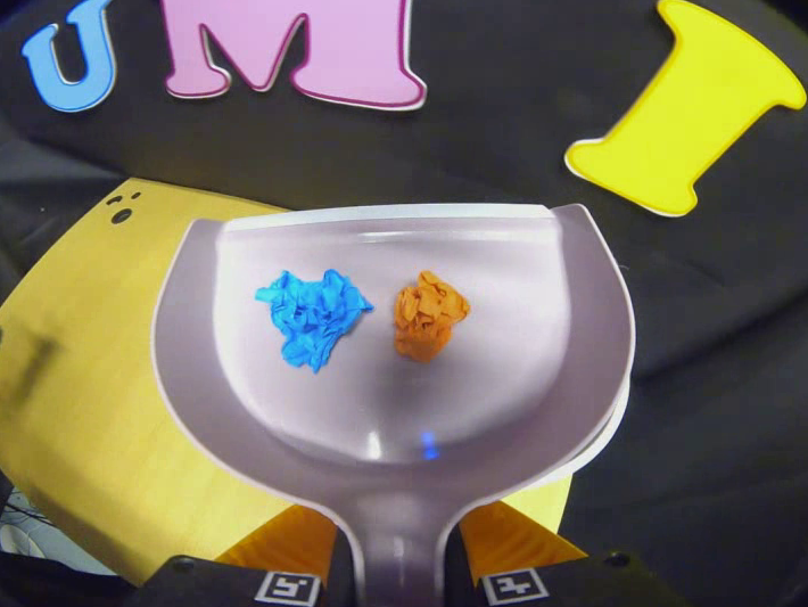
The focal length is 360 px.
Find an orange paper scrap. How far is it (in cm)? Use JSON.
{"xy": [431, 306], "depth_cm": 14.9}
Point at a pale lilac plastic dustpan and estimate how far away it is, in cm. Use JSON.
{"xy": [390, 441], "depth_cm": 13.3}
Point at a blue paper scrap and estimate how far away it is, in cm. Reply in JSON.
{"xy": [320, 306], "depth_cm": 15.3}
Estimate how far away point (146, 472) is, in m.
0.367
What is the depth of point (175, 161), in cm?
50.7
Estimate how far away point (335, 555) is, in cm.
8.0
